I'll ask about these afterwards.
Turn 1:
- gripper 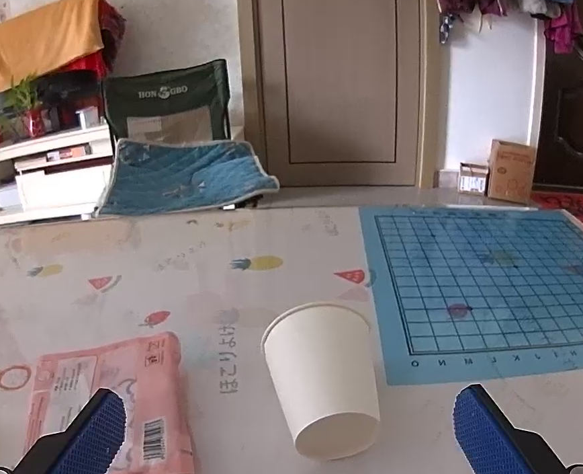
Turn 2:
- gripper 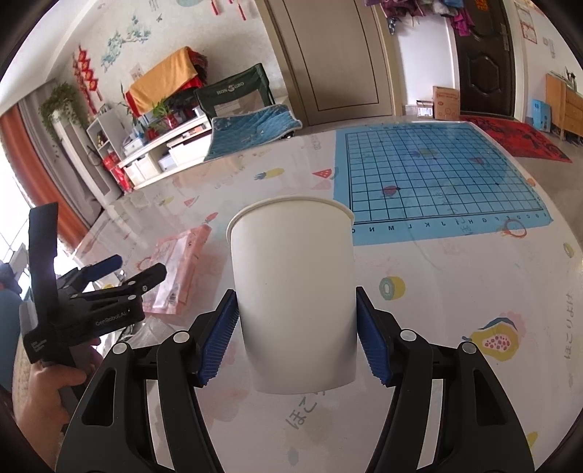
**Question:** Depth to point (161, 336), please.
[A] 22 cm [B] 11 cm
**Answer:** A

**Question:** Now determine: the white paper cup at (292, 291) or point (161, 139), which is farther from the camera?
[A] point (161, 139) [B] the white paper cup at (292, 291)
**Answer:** A

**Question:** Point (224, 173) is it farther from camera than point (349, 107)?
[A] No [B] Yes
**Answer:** A

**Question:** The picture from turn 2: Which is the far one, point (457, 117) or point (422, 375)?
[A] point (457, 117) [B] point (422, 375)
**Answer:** A

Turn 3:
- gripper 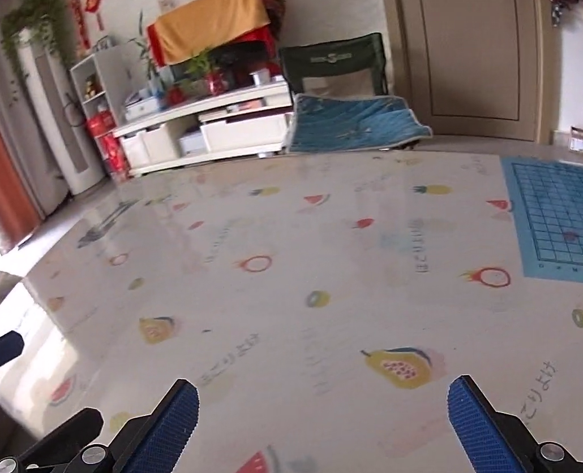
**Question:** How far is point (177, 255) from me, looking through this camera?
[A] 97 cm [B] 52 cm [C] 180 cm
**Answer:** B

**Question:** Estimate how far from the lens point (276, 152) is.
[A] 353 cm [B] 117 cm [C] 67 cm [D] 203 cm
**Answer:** D

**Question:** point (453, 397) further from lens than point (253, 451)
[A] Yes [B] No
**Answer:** B

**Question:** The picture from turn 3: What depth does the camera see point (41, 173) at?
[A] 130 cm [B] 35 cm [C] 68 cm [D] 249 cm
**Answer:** D

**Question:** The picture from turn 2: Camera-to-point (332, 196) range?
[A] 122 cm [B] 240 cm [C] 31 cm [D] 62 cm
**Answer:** C

